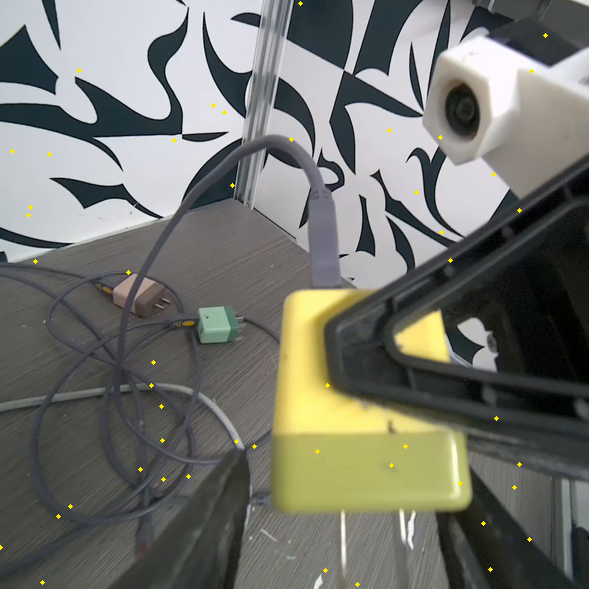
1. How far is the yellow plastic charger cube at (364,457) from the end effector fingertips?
The Euclidean distance from the gripper fingertips to the yellow plastic charger cube at (364,457) is 0.033 m.
